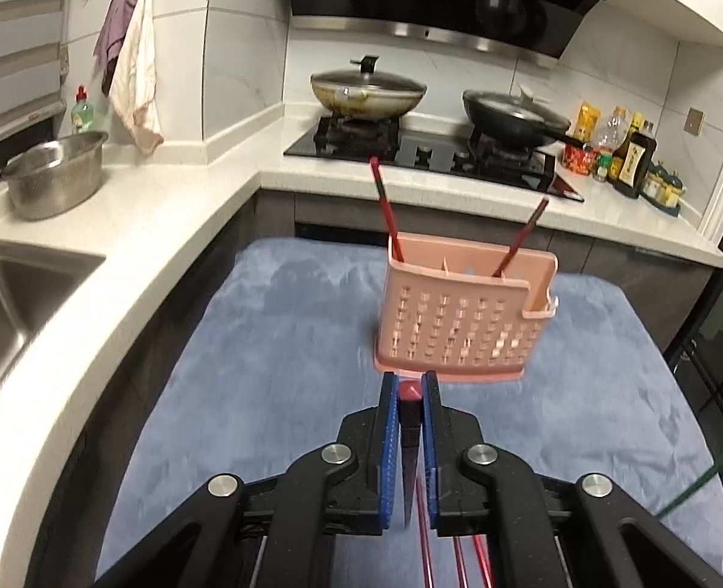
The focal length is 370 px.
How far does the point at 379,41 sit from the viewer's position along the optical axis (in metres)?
1.03

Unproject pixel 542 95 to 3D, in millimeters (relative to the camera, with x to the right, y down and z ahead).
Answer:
(621, -706, 1062)

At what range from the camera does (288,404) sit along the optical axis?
0.38 meters

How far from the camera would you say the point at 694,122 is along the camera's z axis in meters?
0.79

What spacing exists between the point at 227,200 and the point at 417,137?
69.0cm

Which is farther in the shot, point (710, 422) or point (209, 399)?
point (710, 422)

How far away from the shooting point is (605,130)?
1043 millimetres

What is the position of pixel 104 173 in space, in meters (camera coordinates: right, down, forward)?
(-0.636, -0.280, 0.708)

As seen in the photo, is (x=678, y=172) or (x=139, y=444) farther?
(x=678, y=172)

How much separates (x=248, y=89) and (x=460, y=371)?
2.994 ft

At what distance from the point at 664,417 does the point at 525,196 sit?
1.901 ft

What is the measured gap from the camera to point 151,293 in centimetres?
41.9

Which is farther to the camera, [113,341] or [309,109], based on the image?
[309,109]

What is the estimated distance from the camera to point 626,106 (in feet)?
3.31

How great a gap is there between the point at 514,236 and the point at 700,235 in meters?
0.72

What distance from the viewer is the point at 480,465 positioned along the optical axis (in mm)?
70

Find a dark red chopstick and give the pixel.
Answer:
(408, 425)

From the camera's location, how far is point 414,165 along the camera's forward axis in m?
0.83
